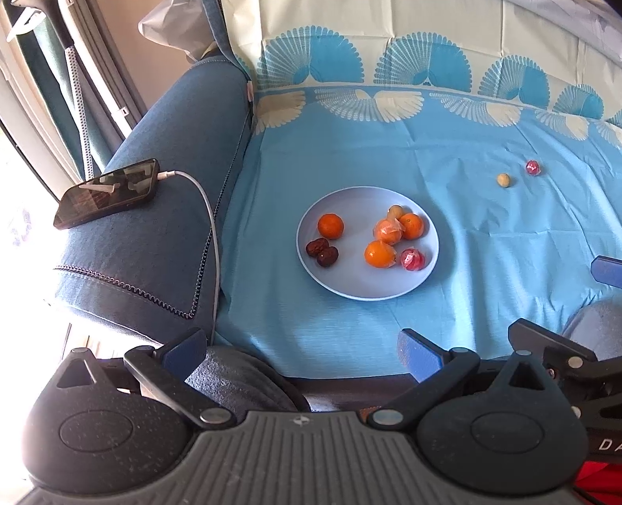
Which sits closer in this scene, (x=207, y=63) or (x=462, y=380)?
(x=462, y=380)

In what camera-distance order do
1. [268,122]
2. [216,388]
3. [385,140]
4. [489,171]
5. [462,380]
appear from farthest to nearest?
[268,122]
[385,140]
[489,171]
[216,388]
[462,380]

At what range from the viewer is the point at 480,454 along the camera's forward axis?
3.9cm

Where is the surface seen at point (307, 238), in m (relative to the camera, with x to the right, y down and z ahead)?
(-0.005, -0.019, 0.409)

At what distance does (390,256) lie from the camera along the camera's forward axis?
36.5cm

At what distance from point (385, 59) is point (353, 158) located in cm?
32.0

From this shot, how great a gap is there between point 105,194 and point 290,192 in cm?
29.0

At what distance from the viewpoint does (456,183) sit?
46.2cm

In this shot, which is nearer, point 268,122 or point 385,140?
point 385,140

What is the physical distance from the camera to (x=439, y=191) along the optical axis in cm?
45.6

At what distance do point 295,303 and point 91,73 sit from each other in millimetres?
780

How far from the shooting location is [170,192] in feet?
1.06

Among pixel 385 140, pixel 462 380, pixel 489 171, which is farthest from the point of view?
pixel 385 140

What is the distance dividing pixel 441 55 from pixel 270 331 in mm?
735

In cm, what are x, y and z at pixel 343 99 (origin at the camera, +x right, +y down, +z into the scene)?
(8.0, -37.2, 64.2)

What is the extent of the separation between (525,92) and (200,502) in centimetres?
97.7

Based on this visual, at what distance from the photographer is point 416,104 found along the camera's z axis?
2.011 ft

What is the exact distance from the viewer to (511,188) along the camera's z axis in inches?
17.41

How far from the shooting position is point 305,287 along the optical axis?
37.8 cm

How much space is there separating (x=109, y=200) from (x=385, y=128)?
53.0 centimetres

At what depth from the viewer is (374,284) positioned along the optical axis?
36.7 centimetres

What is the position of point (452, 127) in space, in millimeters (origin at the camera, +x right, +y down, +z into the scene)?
(315, -279, 556)
